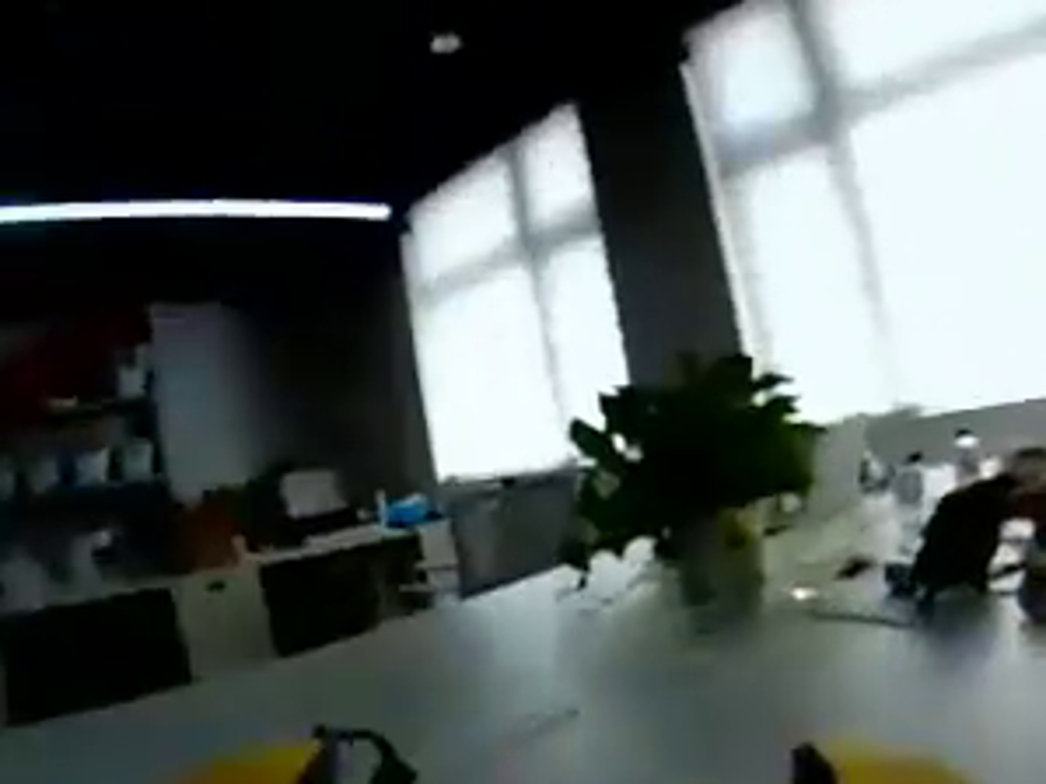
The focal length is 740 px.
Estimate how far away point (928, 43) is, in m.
2.08
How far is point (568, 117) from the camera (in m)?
3.37
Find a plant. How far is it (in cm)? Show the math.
Pixel: (694, 449)
Opposite edges: (579, 510), (792, 397)
Size in the image = √((792 - 579)² + (510 - 397)²) = 241 px
Real size ≈ 36.7 cm
Depth = focal length × real size / size in the image = 740 × 36.7 / 241 = 112.7 cm
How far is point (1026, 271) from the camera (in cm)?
201.4
